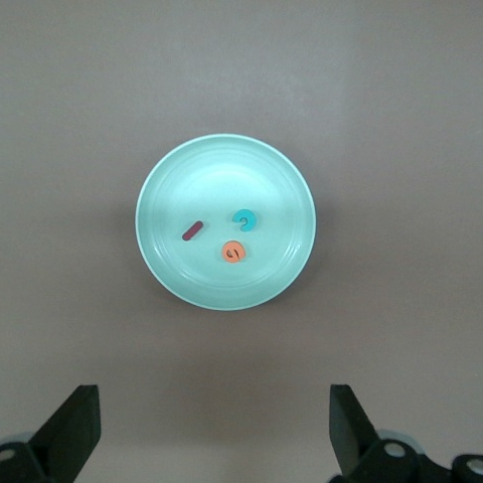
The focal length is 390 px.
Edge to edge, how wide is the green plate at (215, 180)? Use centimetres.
19.7 cm.

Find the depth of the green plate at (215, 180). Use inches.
17.2 in.

